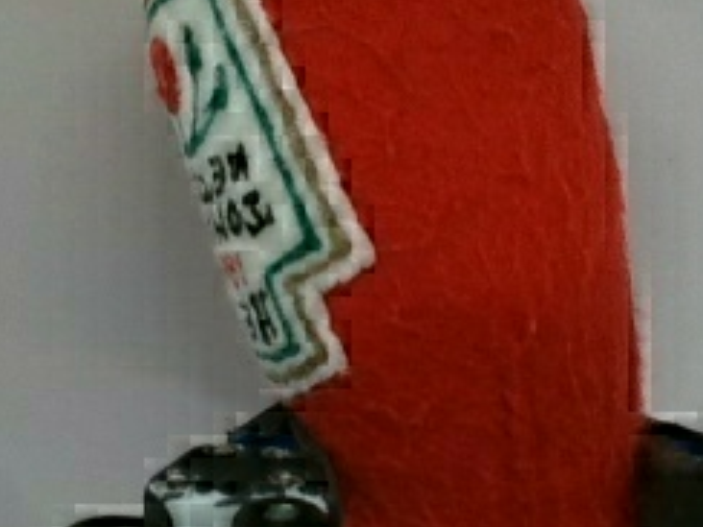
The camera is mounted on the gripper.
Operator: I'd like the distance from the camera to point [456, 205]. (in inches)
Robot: 4.8 in
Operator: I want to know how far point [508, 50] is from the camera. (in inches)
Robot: 4.9 in
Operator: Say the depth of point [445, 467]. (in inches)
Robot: 5.2 in
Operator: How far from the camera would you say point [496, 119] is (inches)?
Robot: 4.9 in
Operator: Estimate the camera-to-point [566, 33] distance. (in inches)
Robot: 5.0 in
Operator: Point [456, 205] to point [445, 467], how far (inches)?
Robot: 1.5 in
